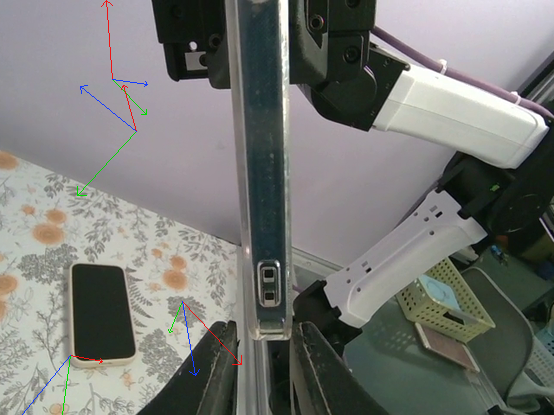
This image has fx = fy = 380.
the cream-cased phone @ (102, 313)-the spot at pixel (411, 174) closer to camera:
the cream-cased phone @ (102, 313)
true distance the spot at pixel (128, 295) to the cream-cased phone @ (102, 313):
59 mm
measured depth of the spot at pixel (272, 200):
81 mm
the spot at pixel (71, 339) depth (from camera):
415 mm
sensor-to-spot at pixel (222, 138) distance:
695 mm
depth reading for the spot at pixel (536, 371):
1084 mm
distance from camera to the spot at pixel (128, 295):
516 mm
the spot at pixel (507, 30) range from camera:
637 mm
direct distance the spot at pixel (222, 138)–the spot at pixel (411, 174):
392 mm
